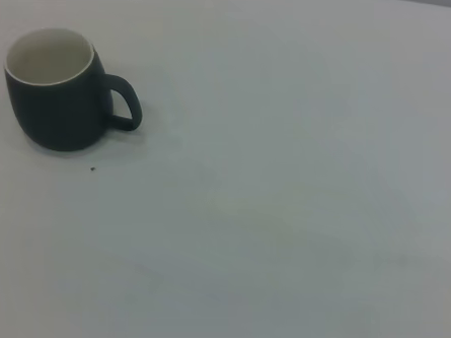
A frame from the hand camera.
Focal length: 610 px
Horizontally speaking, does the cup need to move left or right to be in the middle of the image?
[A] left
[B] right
B
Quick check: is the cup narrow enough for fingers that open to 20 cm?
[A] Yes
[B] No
A
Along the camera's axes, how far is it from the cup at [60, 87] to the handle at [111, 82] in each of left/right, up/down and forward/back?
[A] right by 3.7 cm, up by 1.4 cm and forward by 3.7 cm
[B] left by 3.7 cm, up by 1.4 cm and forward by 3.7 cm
A
